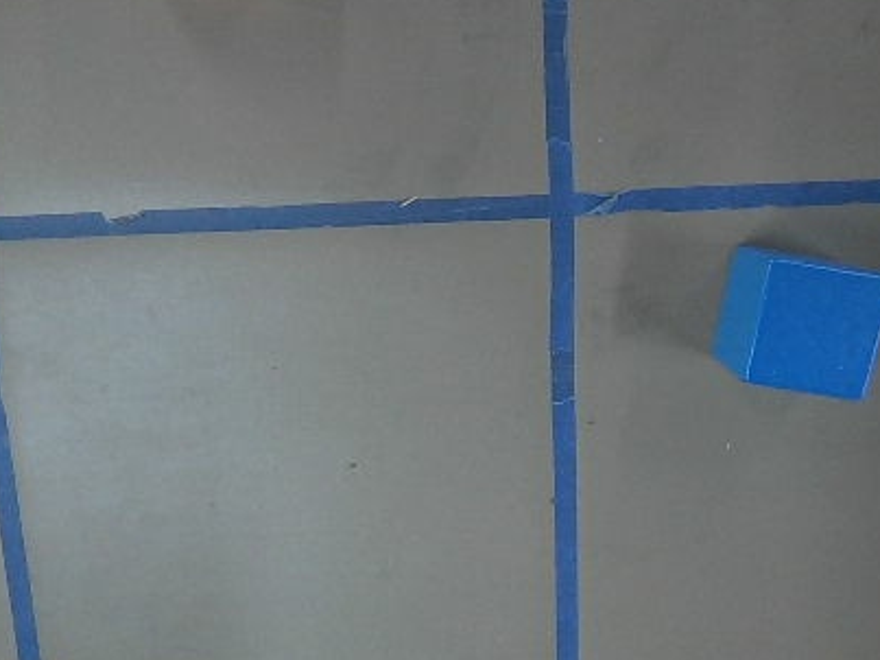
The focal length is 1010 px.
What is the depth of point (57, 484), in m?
0.444
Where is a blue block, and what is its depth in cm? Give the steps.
Position in the image: (800, 326)
Endpoints: (788, 388), (815, 260)
Apparent size = √((815 - 788)² + (388 - 260)²) = 131 px
Real size ≈ 5.0 cm
Distance = focal length × real size / apparent size = 1010 × 5.0 / 131 = 38.5 cm
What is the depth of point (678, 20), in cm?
40.8
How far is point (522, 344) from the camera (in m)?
0.435
